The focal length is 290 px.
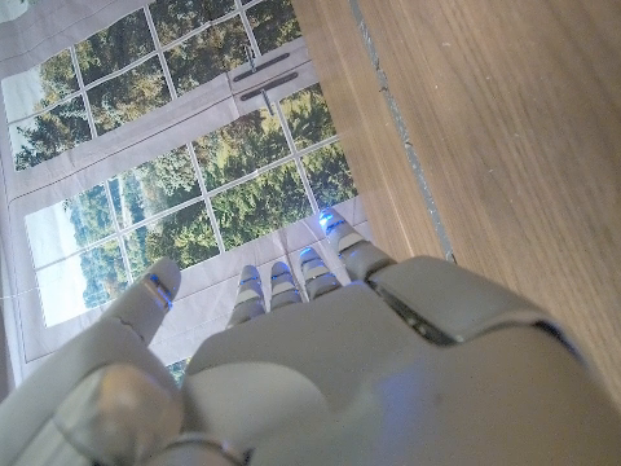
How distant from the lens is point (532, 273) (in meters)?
0.20

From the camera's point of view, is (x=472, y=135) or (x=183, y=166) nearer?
(x=472, y=135)

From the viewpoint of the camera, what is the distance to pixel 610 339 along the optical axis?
0.16 m

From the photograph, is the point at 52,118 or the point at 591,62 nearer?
the point at 591,62

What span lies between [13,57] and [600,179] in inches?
40.77

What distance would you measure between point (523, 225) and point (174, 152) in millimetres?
587

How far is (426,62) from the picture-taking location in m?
0.23

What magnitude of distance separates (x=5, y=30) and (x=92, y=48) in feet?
0.84

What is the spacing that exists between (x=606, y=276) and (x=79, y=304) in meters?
0.72

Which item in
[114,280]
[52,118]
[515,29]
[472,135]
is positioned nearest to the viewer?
[515,29]

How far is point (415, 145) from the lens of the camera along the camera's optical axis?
291 millimetres

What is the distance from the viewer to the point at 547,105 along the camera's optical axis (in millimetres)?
154

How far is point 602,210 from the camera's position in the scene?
0.15m

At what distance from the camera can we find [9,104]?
1.970 ft

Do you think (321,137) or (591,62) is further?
(321,137)

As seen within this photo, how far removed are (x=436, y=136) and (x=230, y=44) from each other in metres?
0.54

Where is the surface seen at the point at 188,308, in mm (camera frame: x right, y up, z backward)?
(-237, -135, -529)

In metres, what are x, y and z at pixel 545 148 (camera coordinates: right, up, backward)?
(0.115, 0.039, -0.163)

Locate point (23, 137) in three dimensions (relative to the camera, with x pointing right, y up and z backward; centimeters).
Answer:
(-65.6, 20.0, -58.6)

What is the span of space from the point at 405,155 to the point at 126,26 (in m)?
0.70

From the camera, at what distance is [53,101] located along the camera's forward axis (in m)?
0.60

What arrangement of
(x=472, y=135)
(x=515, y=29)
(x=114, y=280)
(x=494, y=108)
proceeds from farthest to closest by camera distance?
1. (x=114, y=280)
2. (x=472, y=135)
3. (x=494, y=108)
4. (x=515, y=29)

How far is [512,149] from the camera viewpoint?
18.2 centimetres
